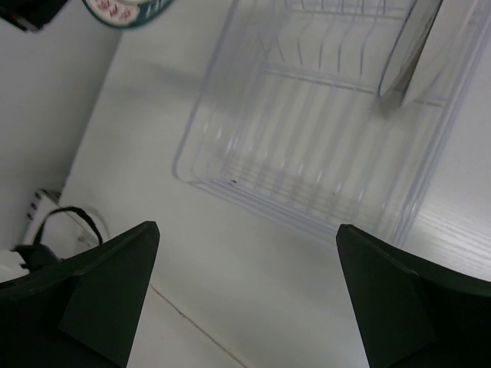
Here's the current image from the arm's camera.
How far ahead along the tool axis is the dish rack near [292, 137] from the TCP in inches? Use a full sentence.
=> To be level with the dish rack, the gripper must still advance 11.2 inches.
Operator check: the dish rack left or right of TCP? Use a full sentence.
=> To line up with the dish rack, the gripper must shift right.
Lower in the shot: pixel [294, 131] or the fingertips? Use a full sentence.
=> In the shot, the fingertips appear lower than pixel [294, 131].
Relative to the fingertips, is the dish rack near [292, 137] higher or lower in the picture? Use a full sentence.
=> In the picture, the dish rack near [292, 137] appears higher than the fingertips.
